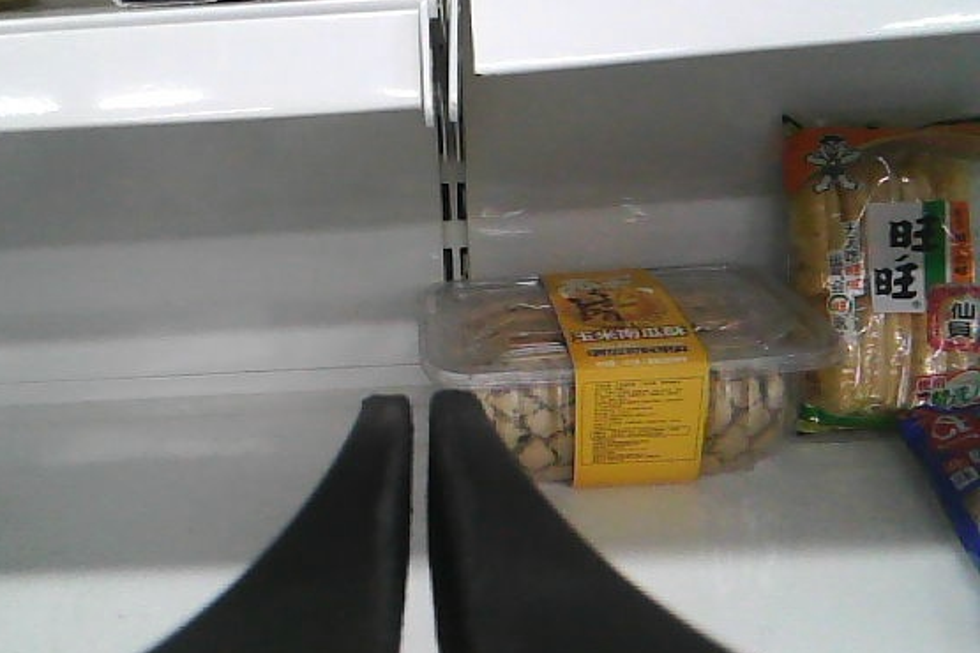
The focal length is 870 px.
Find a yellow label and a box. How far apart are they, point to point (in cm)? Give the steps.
Yellow label: at (640, 360), depth ≈ 47.9 cm
Box: at (491, 339), depth ≈ 52.8 cm
Gap across the image ≈ 7.7 cm
Depth gap = 52.8 - 47.9 = 4.9 cm
Distance = √(gap across the image² + depth gap²) = √(7.7² + 4.9²) = 9.1 cm
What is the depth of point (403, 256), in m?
0.637
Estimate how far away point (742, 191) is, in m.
0.611
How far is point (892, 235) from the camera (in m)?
0.554
